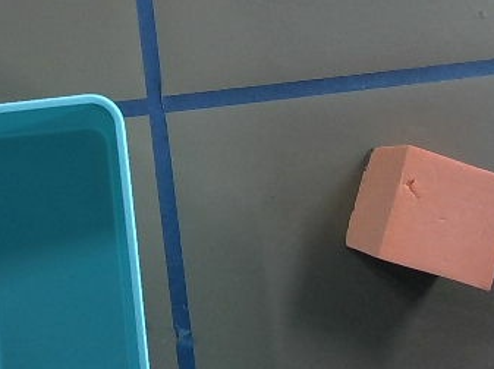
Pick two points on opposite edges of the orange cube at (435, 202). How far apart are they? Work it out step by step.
Real size ≈ 6.0 cm
Edge pixels: (416, 269), (448, 158)
Size in the image = √((448 - 416)² + (269 - 158)²) = 116 px
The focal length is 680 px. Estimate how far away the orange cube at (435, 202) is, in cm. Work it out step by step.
Depth = focal length × real size / size in the image = 680 × 6.0 / 116 = 35.2 cm
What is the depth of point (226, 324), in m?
0.400
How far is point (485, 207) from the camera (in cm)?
35.7
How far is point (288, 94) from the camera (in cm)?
41.0
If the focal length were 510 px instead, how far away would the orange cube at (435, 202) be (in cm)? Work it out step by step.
Depth = focal length × real size / size in the image = 510 × 6.0 / 116 = 26.4 cm
